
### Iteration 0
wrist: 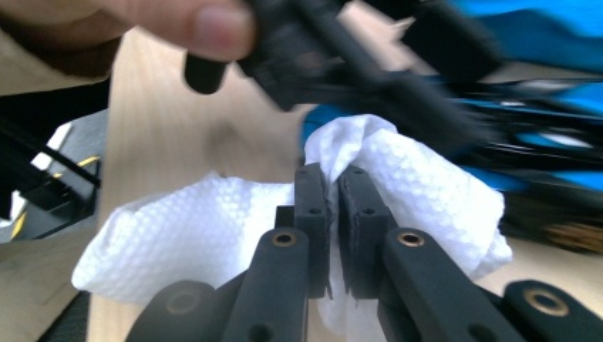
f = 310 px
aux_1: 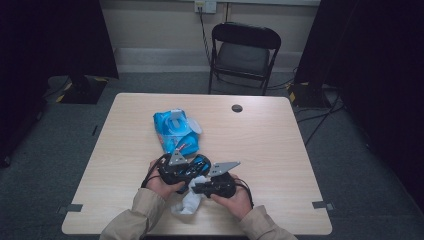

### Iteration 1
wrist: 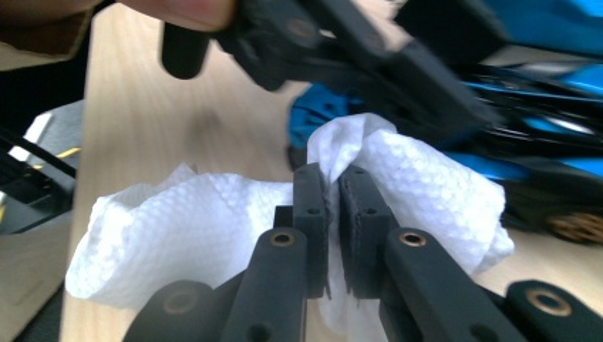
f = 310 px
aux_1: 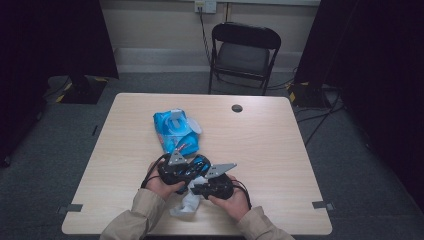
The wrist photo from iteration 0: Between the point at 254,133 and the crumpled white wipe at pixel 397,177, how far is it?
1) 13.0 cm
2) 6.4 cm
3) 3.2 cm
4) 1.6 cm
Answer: 1
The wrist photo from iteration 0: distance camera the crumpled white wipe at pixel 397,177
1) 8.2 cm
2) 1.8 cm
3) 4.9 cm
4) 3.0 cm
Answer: 1
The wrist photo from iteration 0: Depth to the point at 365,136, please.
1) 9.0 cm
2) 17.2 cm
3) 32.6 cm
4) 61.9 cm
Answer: 1
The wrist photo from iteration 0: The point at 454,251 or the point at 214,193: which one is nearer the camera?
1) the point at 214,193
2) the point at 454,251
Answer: 2
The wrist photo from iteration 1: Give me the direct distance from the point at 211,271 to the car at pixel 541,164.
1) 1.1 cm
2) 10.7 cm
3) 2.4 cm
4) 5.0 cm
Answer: 2
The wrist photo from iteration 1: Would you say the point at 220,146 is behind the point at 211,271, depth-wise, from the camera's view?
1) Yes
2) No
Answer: 1
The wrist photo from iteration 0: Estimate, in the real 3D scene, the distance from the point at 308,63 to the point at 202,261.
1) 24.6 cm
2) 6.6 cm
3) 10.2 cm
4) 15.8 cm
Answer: 2
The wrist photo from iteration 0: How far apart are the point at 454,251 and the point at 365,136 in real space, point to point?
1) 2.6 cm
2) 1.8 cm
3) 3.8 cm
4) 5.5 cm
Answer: 3
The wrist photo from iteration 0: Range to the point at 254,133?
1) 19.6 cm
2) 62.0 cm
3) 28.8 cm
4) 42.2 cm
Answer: 1
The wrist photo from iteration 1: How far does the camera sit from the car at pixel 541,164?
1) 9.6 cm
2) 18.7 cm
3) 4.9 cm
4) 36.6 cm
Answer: 1
